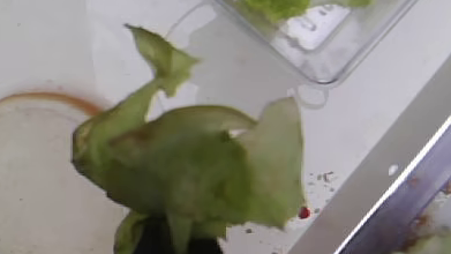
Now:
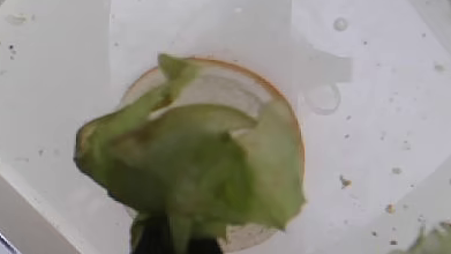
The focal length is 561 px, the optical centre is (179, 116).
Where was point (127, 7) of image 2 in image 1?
out of view
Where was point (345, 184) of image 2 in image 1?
hidden
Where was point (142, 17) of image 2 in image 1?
out of view
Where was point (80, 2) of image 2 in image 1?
out of view
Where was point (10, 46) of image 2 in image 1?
out of view
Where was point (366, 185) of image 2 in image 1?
hidden
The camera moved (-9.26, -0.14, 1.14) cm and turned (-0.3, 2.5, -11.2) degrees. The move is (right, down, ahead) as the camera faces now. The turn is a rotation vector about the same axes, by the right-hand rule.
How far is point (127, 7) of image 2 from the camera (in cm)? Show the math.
Same point in image 1: out of view, so can't triangulate
Estimated depth ≈ 26.1 cm
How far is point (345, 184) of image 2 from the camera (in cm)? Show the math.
Same point in image 1: hidden, so can't triangulate
Estimated depth ≈ 26.6 cm
